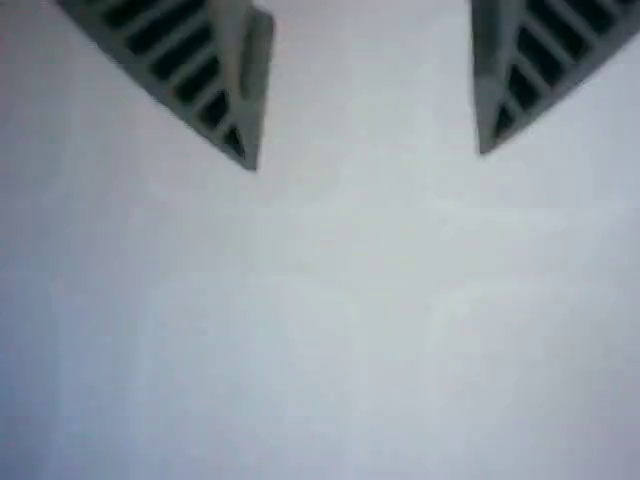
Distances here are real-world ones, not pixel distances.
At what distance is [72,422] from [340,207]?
193 mm

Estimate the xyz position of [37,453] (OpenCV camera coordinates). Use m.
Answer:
(-0.156, 0.126, 0.261)

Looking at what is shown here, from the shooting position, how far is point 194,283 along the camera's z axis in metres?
0.241

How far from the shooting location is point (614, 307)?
0.789 feet

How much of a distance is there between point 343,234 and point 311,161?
0.041m

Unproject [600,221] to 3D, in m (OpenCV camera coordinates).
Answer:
(0.148, -0.006, 0.232)

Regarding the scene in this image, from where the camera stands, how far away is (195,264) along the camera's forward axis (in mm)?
239

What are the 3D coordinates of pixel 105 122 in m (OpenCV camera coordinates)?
(-0.101, -0.055, 0.226)

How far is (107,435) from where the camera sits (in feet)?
0.850

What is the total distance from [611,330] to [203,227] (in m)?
0.223

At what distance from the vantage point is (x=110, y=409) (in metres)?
0.256

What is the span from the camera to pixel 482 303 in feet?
0.790

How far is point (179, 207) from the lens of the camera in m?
0.234

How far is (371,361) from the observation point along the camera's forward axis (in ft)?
0.814

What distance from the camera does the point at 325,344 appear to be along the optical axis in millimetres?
247

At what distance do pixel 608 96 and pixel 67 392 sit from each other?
12.63 inches

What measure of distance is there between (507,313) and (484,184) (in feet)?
0.230

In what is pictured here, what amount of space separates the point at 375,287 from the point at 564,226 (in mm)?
100
